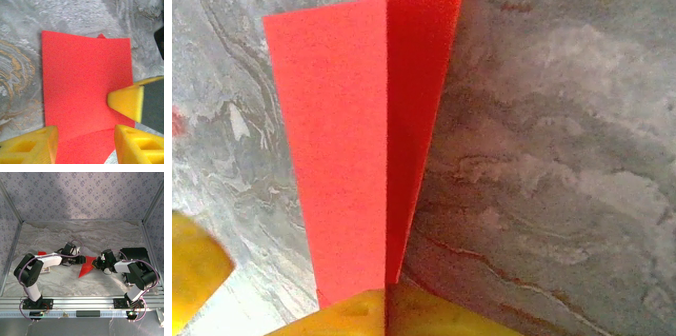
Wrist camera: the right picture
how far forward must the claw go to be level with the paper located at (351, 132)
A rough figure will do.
3 cm.
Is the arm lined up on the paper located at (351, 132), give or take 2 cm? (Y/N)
N.
